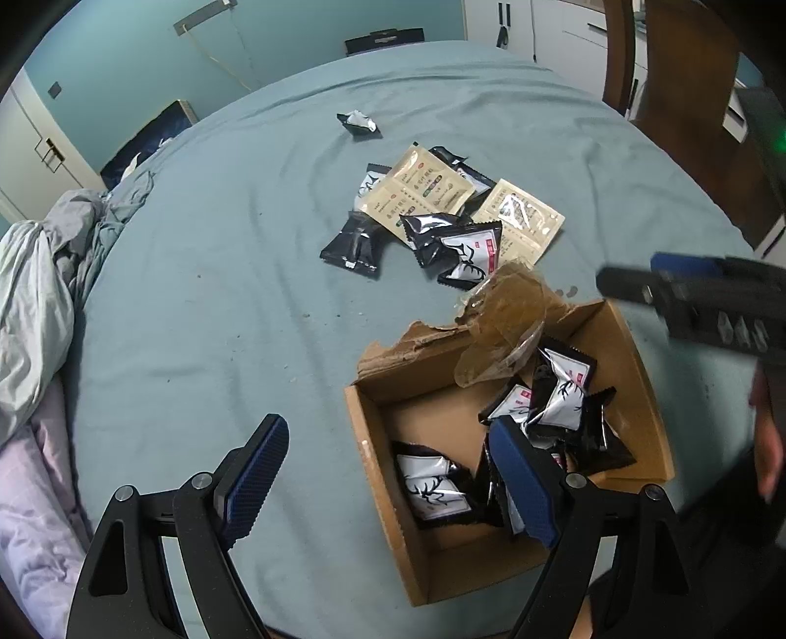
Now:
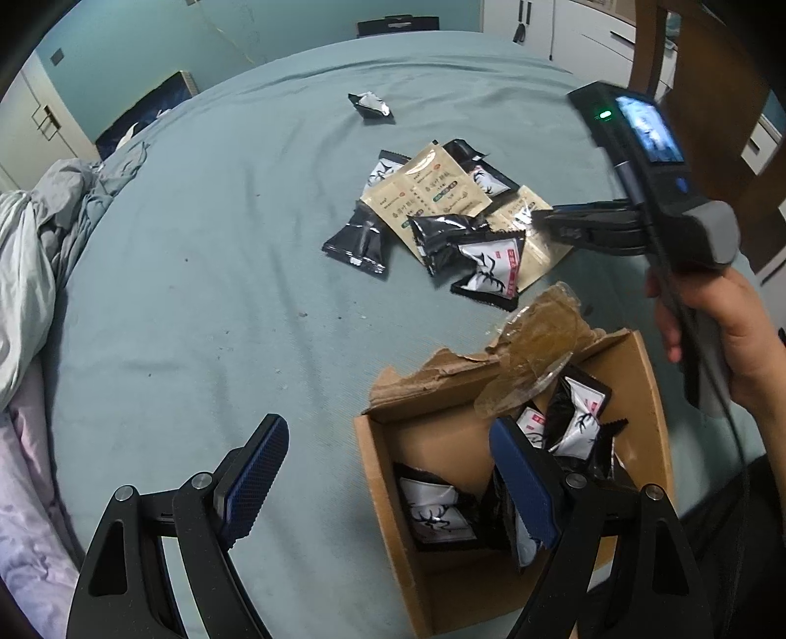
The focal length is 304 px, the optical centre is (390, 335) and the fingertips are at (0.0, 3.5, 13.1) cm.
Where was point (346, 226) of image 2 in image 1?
[339, 234]
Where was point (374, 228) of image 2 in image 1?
[365, 234]
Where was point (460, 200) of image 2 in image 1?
[447, 192]
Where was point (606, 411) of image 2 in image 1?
[593, 382]
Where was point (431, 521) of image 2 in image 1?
[426, 493]
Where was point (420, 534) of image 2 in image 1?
[419, 510]
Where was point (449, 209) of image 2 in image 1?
[438, 202]
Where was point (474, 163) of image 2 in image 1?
[454, 167]
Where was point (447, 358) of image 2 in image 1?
[421, 330]
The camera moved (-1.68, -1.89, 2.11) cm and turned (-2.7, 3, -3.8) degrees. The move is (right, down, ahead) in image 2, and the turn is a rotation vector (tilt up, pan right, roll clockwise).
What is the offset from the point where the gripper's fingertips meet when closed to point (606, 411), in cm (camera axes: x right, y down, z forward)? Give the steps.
Match in image 1: (593, 382)
Lens distortion: too large to triangulate
Estimated depth ≈ 17.3 cm
Right of the camera ≈ 15.6 cm
Down from the camera ≈ 5.4 cm
From the fingertips = (right, down, depth) - fingertips = (15.6, 5.4, 17.3) - (0.0, 3.5, 13.1) = (15.6, 1.9, 4.2) cm
Between the fingers? no
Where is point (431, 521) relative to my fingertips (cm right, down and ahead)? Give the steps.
Match in image 1: (426, 493)
Lens distortion: too large to triangulate
Estimated depth ≈ 15.3 cm
Right of the camera ≈ 2.4 cm
Down from the camera ≈ 10.9 cm
From the fingertips = (right, down, depth) - fingertips = (2.4, 10.9, 15.3) - (0.0, 3.5, 13.1) = (2.4, 7.4, 2.2) cm
Between the fingers? no
